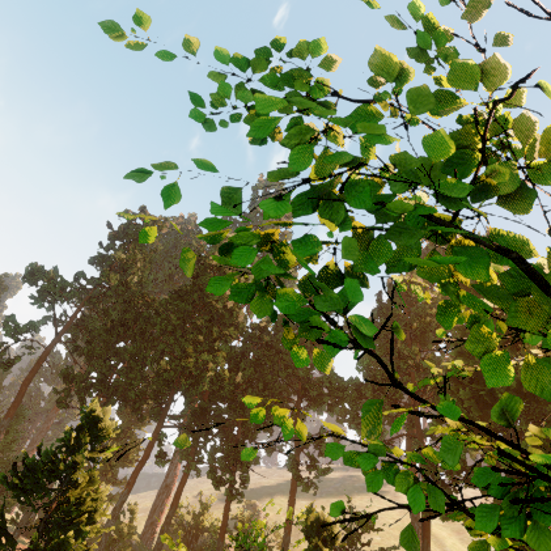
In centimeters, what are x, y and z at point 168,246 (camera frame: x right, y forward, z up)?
(-1751, 6615, 484)

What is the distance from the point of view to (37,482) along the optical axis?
14526mm

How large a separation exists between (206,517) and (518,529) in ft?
156

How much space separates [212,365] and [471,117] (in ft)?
111

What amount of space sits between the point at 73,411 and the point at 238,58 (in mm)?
86522

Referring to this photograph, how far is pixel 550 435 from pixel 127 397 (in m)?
35.5

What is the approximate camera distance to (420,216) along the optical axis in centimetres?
339

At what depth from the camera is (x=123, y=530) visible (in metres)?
39.2

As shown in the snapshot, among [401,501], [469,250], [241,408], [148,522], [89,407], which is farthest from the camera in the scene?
[401,501]

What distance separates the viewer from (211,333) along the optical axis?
39.2m

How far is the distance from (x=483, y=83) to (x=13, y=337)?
4750cm

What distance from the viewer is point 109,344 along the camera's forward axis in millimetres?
38956

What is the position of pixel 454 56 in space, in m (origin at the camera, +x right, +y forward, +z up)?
(1.69, 3.93, 2.09)

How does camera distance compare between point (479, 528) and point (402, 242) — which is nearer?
point (402, 242)

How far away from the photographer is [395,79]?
2595mm

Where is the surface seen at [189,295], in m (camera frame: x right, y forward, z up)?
(-8.36, 39.68, -1.71)

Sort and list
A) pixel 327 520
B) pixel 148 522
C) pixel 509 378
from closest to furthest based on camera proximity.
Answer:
pixel 509 378, pixel 327 520, pixel 148 522

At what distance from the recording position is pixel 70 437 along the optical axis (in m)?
15.0

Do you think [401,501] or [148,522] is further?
[401,501]

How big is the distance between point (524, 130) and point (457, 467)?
2.87 metres

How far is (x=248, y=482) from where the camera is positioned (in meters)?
33.5

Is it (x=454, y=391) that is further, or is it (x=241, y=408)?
(x=241, y=408)

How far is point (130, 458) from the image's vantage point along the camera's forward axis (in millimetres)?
57133
